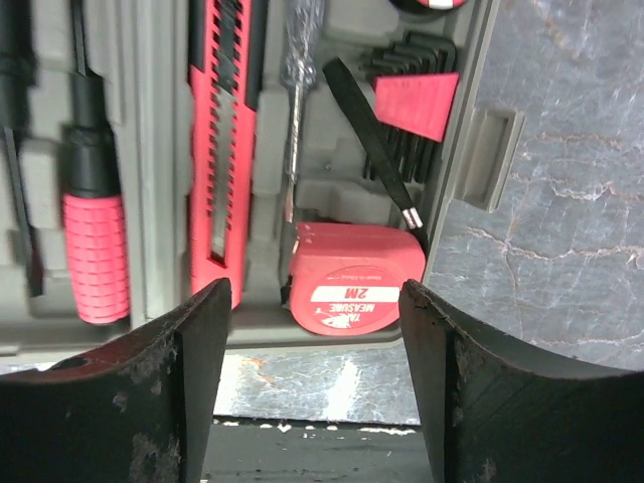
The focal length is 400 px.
[request] find the forward offset of the moulded grey plastic case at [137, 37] from the fingertips along the tool axis
Reply in plain English.
[reply] The moulded grey plastic case is 2.0 in ahead.
[request] Side offset from my fingertips to the moulded grey plastic case? Reply in plain English.
[reply] 2.2 in to the left to line up with the moulded grey plastic case.
